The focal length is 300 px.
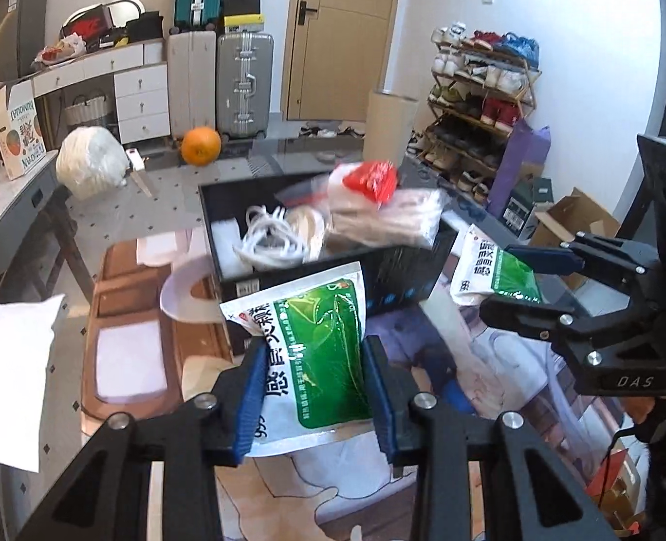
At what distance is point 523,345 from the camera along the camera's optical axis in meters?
0.235

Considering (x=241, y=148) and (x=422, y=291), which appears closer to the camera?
(x=422, y=291)

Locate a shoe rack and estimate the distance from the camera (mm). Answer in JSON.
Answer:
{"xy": [479, 109], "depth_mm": 1386}

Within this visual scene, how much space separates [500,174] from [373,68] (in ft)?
5.443

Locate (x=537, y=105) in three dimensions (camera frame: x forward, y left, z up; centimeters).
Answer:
(117.8, -115.0, 90.0)

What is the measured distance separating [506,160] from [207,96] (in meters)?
1.738

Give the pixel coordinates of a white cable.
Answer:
(270,239)

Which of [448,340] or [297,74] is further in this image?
[297,74]

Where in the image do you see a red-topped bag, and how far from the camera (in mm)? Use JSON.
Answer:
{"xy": [367, 181], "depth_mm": 215}

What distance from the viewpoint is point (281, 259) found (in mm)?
152

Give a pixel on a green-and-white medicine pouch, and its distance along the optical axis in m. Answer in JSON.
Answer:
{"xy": [313, 347], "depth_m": 0.117}

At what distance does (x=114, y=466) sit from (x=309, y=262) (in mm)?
138

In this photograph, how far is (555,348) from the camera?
0.374 ft

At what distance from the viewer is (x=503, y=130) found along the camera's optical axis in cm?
125.4

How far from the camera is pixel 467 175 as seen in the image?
1578 mm

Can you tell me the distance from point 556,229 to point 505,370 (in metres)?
1.152

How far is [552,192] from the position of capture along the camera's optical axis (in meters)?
1.239

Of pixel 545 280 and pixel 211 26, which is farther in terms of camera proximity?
pixel 211 26

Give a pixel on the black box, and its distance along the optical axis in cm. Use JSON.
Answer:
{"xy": [396, 278], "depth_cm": 21.7}

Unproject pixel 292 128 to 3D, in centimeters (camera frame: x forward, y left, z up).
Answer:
(210.4, 29.9, 109.3)

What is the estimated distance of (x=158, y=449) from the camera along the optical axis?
59 mm

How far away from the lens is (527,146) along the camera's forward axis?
1.130 m

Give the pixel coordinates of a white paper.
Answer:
(10, 372)
